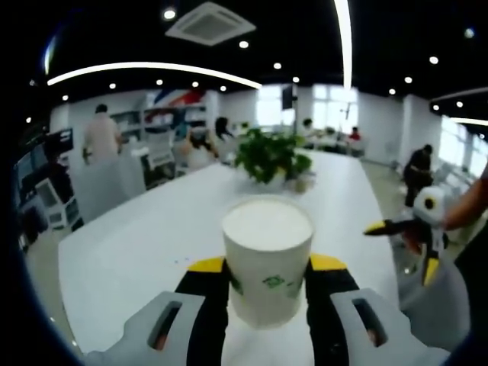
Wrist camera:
(1) If both were identical tools, which would look larger to this wrist camera, the potted plant or the white paper cup?
Solution: the white paper cup
(2) With image rows numbered from the top starting at zero, is the row number of the potted plant larger than that of the white paper cup?
Solution: no
(3) If a waterline drawn on the image rose steadily from its bottom edge, which of the white paper cup or the potted plant would it reach first?
Solution: the white paper cup
